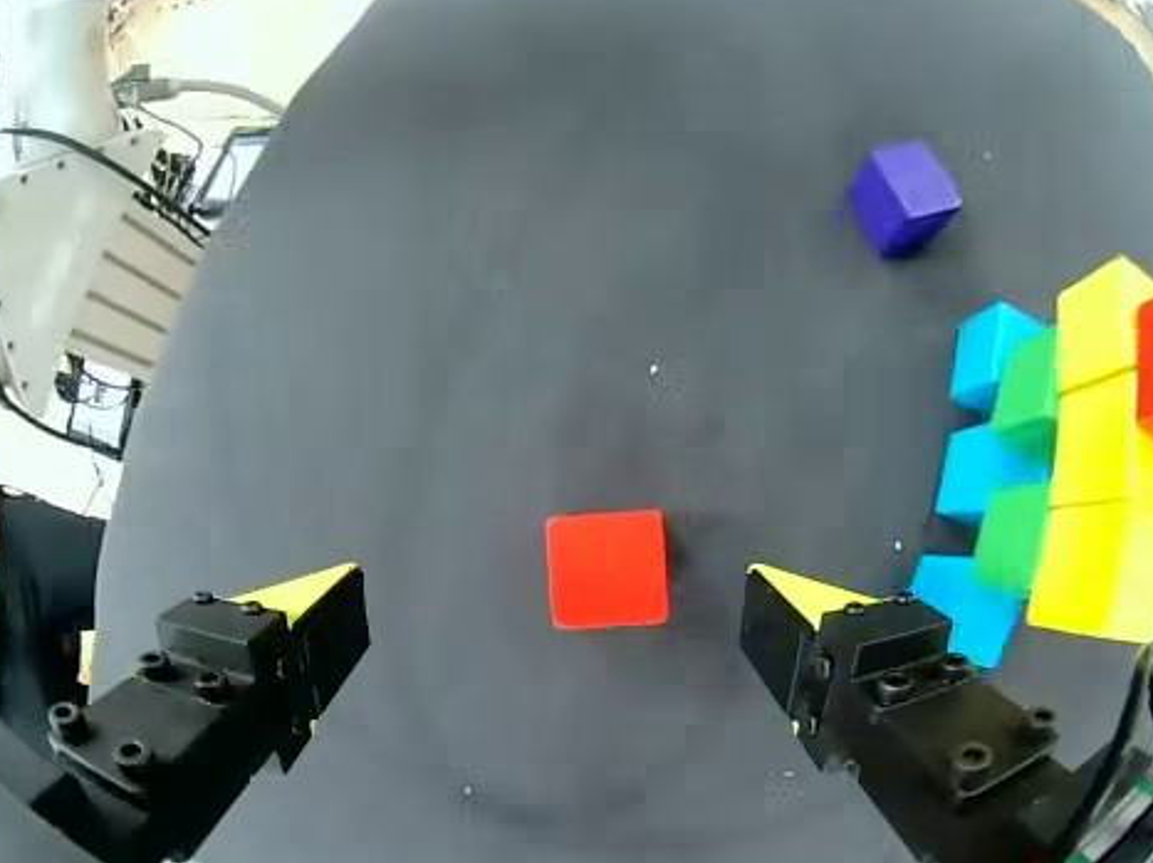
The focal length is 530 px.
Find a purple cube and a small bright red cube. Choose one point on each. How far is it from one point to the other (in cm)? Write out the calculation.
Purple cube: pixel (906, 199), depth ≈ 14.3 cm
Small bright red cube: pixel (602, 557), depth ≈ 12.7 cm
Offset across the image ≈ 15.1 cm
Depth offset = 14.3 - 12.7 = 1.6 cm
Distance = sqrt(offset across the image^2 + depth offset^2) = sqrt(15.1^2 + 1.6^2) = 15.2 cm
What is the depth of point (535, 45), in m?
0.21
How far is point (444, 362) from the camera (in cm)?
17.7
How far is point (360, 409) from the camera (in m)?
0.18
